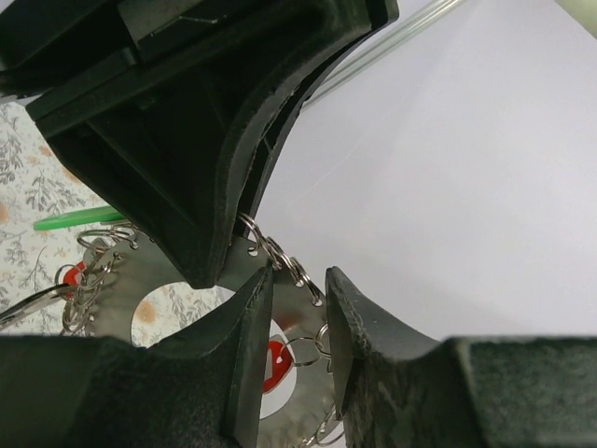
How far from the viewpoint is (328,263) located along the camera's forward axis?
79.8cm

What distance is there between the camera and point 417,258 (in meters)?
0.719

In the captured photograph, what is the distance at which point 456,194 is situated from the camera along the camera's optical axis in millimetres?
719

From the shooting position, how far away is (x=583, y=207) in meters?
0.619

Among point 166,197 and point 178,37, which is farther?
point 166,197

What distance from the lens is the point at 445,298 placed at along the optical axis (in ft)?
2.220

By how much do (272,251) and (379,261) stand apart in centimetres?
63.2

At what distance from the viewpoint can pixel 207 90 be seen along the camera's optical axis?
0.298 ft

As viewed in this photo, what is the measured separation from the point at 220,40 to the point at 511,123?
782 mm

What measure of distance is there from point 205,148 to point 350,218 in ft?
2.327

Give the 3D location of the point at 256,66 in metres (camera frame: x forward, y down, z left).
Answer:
(0.084, -0.037, 0.010)

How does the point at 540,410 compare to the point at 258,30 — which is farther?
the point at 258,30

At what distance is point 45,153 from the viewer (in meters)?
0.617

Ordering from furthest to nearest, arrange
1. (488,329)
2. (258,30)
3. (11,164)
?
1. (488,329)
2. (11,164)
3. (258,30)

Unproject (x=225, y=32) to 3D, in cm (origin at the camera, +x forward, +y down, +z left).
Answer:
(7.5, -4.1, 1.6)

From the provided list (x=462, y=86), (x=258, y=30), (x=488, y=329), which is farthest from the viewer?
(x=462, y=86)

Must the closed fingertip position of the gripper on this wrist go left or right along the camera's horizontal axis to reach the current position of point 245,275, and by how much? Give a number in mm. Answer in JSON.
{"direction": "left", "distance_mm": 22}

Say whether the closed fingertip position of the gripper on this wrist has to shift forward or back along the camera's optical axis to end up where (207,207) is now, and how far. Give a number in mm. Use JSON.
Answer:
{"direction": "back", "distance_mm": 26}

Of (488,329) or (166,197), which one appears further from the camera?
(488,329)

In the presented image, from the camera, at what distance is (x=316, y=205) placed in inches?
33.54

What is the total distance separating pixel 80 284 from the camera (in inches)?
6.51

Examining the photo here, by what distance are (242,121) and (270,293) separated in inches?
2.37

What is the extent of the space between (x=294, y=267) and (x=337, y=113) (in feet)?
2.673

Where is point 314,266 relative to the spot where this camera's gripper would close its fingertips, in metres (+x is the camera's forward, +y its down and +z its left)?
(0.662, 0.066, -0.030)

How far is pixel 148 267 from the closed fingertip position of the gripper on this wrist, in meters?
0.070

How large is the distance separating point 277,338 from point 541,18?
90.6cm

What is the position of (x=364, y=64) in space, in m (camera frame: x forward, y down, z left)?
(0.890, -0.400, -0.153)
